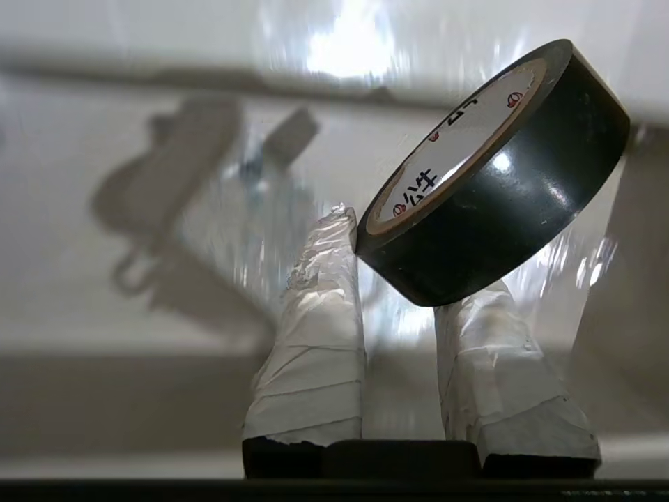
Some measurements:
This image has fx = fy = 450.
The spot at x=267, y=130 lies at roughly 38.8 centimeters from the camera.
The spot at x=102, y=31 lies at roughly 35.2 centimeters from the camera.
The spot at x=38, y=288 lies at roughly 41.3 centimeters from the camera.
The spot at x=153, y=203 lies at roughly 39.9 centimeters from the camera.
